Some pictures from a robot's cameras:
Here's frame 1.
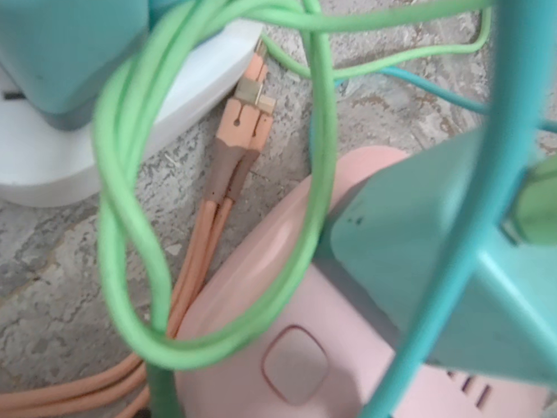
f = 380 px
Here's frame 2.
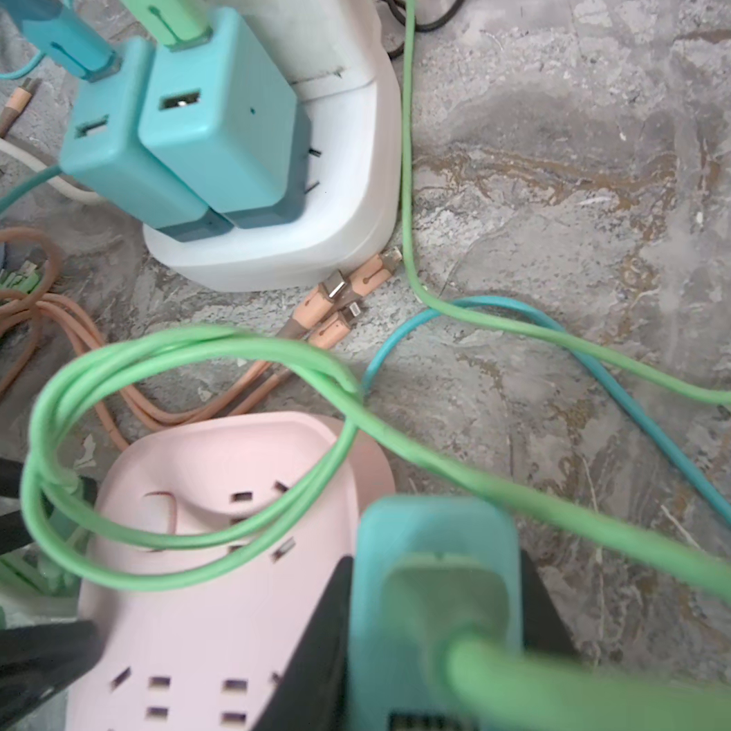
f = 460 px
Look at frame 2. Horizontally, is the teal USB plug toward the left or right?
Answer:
left
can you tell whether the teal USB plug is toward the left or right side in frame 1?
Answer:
right
